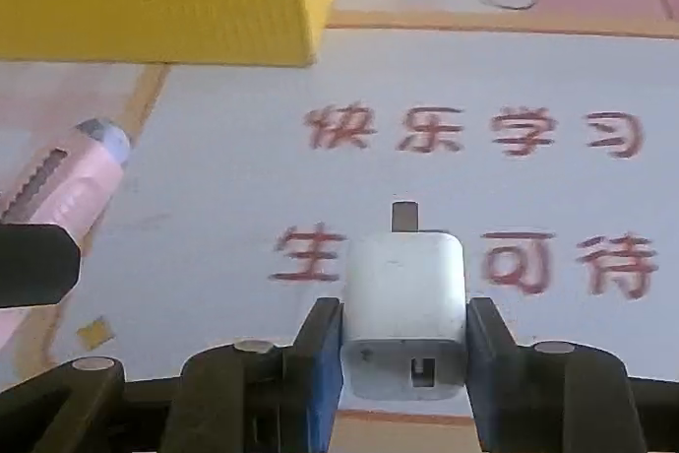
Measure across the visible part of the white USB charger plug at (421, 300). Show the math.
Real size ≈ 2.3 cm
Edges: (343, 303), (468, 299)
Size in the image = √((468 - 343)² + (303 - 299)²) = 125 px
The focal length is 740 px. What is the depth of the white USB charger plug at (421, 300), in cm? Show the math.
Distance = focal length · real size / size in the image = 740 · 2.3 / 125 = 13.6 cm
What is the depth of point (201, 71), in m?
0.33
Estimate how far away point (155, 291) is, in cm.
25.0
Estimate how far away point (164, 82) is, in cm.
32.9
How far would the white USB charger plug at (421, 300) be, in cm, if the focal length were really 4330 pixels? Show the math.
Distance = focal length · real size / size in the image = 4330 · 2.3 / 125 = 79.7 cm
